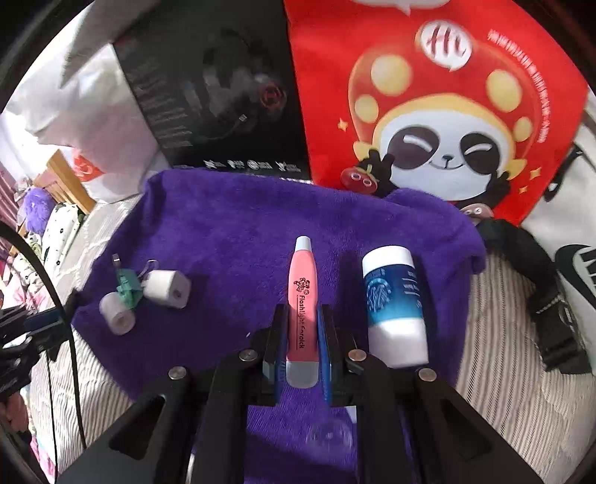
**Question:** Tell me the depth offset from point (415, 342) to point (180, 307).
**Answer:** Compared with point (415, 342), point (180, 307) is farther from the lens by 0.06 m.

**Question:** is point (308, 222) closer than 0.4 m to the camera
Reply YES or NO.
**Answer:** YES

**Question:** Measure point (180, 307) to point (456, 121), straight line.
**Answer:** The Euclidean distance from point (180, 307) to point (456, 121) measures 0.25 m.

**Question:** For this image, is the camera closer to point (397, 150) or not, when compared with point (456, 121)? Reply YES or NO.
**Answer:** NO

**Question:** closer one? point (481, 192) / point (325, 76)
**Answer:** Weighing point (481, 192) against point (325, 76) for camera distance, the nearer is point (325, 76).

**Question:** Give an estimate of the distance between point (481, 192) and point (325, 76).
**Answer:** In the real scene, point (481, 192) and point (325, 76) are separated by 0.16 m, point to point.

